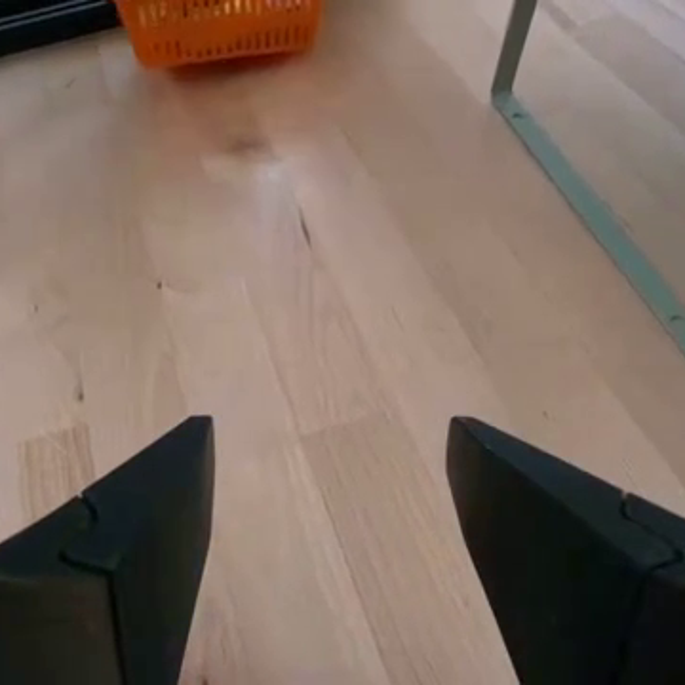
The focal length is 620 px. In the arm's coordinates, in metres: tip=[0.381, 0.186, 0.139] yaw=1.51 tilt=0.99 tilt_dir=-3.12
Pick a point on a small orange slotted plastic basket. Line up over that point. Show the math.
Small orange slotted plastic basket: pixel (189, 31)
Where the gripper would land: (361, 624)
Gap right in the picture ≈ -0.085 m
Gap up in the picture ≈ 0.353 m
Picture right, in the arm's axes = (cos(yaw), sin(yaw)) = (cos(1.51), sin(1.51)) = (0.061, 0.998)
Picture up, in the arm's axes = (-sin(yaw), cos(yaw)) = (-0.998, 0.061)
Move = gap right · picture right + gap up · picture up = -0.085 · (0.061, 0.998) + 0.353 · (-0.998, 0.061) = (-0.357, -0.063) m
New position = tip + move = (0.381, 0.186) + (-0.357, -0.063) = (0.024, 0.123) m
Length of the move = √((-0.357)² + (-0.063)²) = 0.363 m
Lined up already (within 0.02 m)? 0.363 ≥ 0.02, so no
